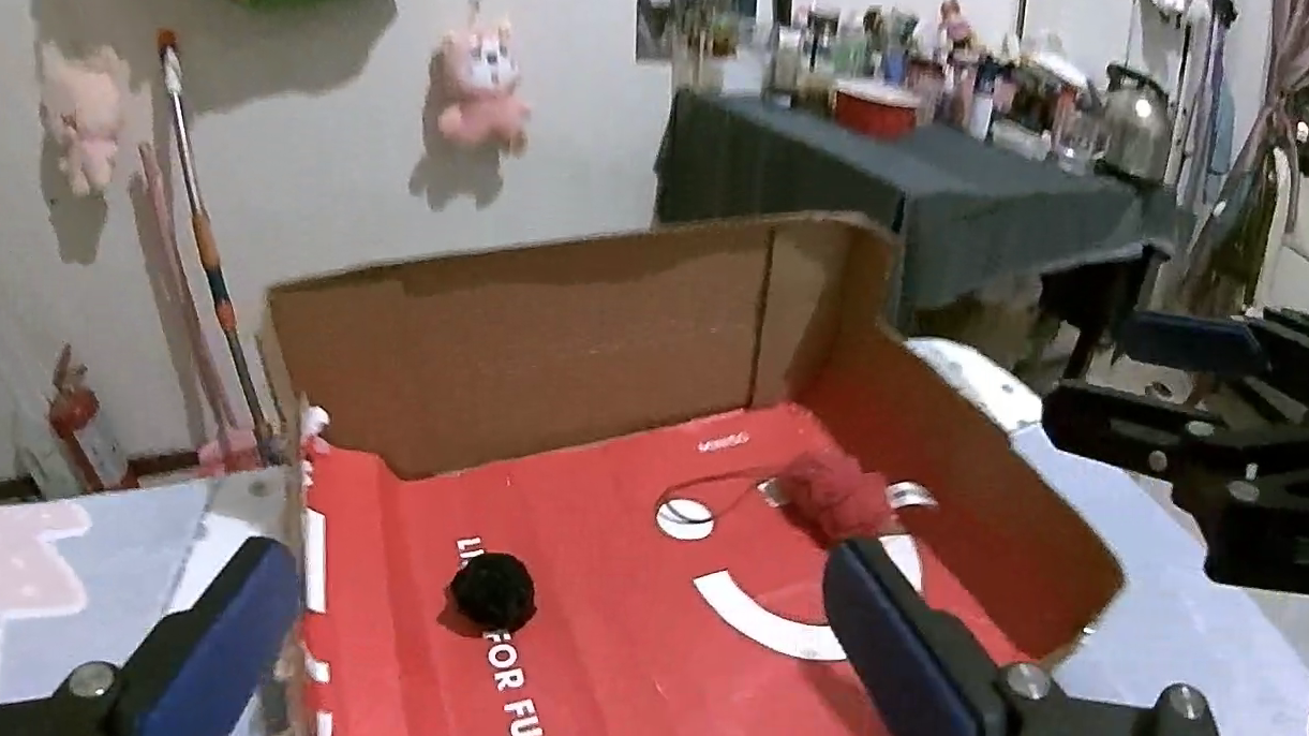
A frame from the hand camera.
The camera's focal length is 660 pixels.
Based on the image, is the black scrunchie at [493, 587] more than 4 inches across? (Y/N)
N
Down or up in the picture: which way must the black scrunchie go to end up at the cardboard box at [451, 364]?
up
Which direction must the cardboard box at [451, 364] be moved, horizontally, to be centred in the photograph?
right
